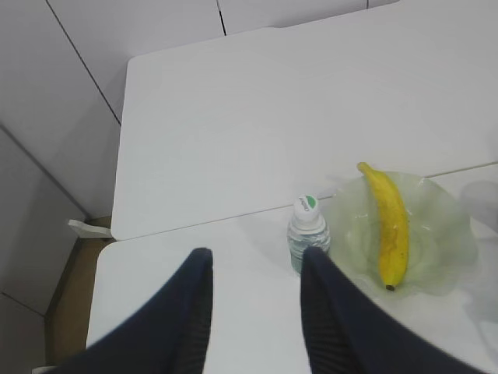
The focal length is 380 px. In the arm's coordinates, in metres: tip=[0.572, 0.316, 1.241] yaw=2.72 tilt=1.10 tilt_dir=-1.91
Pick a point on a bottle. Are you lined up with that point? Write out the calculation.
Bottle: pixel (309, 232)
Where the gripper would land if it went straight down: below the image
Gap right in the image ≈ 0.028 m
Gap up in the image ≈ 0.223 m
Image right, in the arm's axes = (cos(yaw), sin(yaw)) = (cos(2.72), sin(2.72)) = (-0.912, 0.409)
Image up, in the arm's axes = (-sin(yaw), cos(yaw)) = (-0.409, -0.912)
Move = gap right · image right + gap up · image up = 0.028 · (-0.912, 0.409) + 0.223 · (-0.409, -0.912) = (-0.117, -0.192) m
New position = tip + move = (0.572, 0.316) + (-0.117, -0.192) = (0.455, 0.124) m
Distance to move = √((-0.117)² + (-0.192)²) = 0.225 m
Lined up (within 0.02 m)? 0.225 ≥ 0.02, so no
